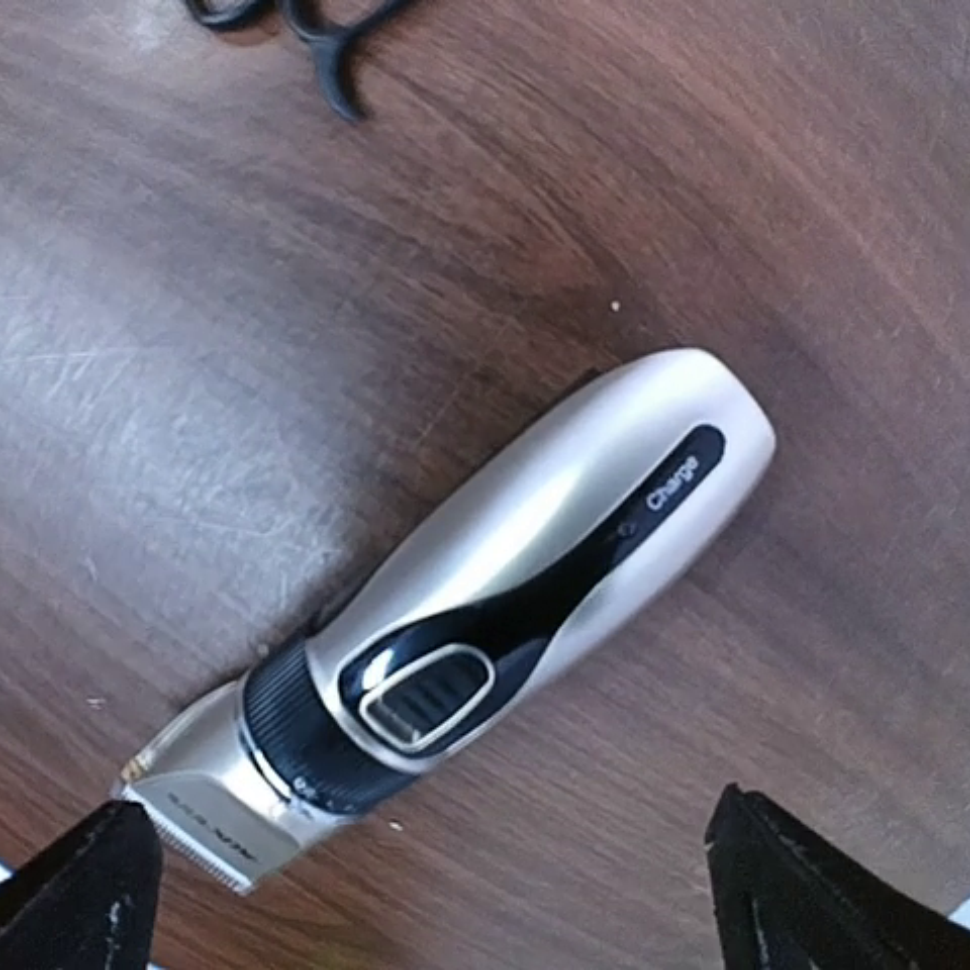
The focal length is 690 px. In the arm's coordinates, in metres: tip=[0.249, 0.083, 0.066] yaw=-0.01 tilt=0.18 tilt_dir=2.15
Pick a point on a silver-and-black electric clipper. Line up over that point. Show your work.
Silver-and-black electric clipper: pixel (595, 510)
Where the gripper would land: (445, 760)
Offset right in the picture ≈ 0.024 m
Offset up in the picture ≈ 0.044 m
Picture right, in the arm's axes = (cos(yaw), sin(yaw)) = (cos(-0.01), sin(-0.01)) = (1.000, -0.010)
Picture up, in the arm's axes = (-sin(yaw), cos(yaw)) = (0.010, 1.000)
Move = offset right * picture right + offset up * picture up = 0.024 * (1.000, -0.010) + 0.044 * (0.010, 1.000) = (0.024, 0.044) m
Target = tip + move = (0.249, 0.083) + (0.024, 0.044) = (0.273, 0.127) m
Distance to move = sqrt(0.024^2 + 0.044^2) = 0.050 m
Lined up to begin with (within 0.02 m)? 0.050 >= 0.02, so no
